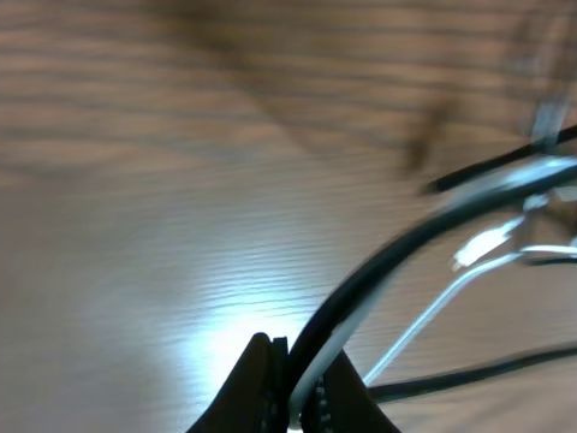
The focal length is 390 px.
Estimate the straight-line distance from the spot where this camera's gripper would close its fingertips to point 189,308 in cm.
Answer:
14.1

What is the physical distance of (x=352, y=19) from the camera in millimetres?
203

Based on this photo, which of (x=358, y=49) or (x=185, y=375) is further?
(x=185, y=375)

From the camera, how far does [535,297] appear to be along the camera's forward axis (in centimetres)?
25.3

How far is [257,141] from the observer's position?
209 millimetres

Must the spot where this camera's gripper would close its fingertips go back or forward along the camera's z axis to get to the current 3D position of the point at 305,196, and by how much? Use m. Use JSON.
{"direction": "forward", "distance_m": 0.123}

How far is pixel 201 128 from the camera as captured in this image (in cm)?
20.4

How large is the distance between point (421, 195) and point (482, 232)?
4.9 centimetres

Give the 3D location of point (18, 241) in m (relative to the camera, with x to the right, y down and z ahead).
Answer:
(-0.140, 0.013, 0.203)

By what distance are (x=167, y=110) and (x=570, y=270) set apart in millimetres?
269

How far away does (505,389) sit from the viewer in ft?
0.869

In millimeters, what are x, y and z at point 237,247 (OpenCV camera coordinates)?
(-28, 17, 219)

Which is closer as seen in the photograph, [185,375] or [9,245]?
[9,245]

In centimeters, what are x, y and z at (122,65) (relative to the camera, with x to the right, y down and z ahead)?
(-8.2, -7.4, 19.3)

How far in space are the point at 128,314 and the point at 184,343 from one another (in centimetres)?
3.6

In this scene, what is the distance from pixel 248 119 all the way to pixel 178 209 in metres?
0.061

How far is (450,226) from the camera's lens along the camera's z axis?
0.234 m

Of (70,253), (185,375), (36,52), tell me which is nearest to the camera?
(36,52)

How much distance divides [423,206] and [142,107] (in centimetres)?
16.4

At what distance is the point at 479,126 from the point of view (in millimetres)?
224

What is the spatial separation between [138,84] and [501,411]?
1.023 ft

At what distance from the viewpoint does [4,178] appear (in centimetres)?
19.6

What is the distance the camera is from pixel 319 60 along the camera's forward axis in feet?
0.672

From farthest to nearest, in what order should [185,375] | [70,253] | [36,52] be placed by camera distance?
1. [185,375]
2. [70,253]
3. [36,52]

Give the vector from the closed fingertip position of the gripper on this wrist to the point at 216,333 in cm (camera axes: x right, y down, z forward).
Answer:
(-4.2, 3.5, 13.3)

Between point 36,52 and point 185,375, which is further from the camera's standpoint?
point 185,375

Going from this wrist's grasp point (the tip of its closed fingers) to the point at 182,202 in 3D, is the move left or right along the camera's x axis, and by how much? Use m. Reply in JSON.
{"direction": "left", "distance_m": 0.058}
